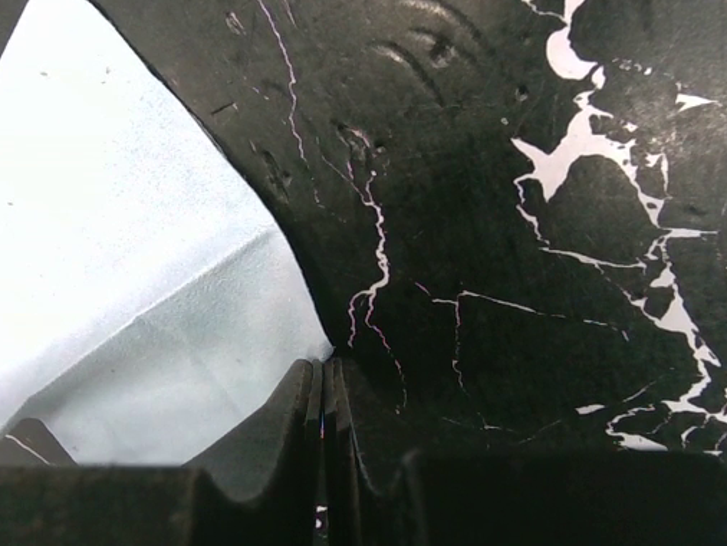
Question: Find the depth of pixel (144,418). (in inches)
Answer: approximately 7.4 in

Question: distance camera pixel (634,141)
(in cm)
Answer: approximately 11.2 cm

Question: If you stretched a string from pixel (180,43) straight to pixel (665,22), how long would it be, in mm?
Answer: approximately 97 mm

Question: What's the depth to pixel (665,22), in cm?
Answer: approximately 10.2 cm

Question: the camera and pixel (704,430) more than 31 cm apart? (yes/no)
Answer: no

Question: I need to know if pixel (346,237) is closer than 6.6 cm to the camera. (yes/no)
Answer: no

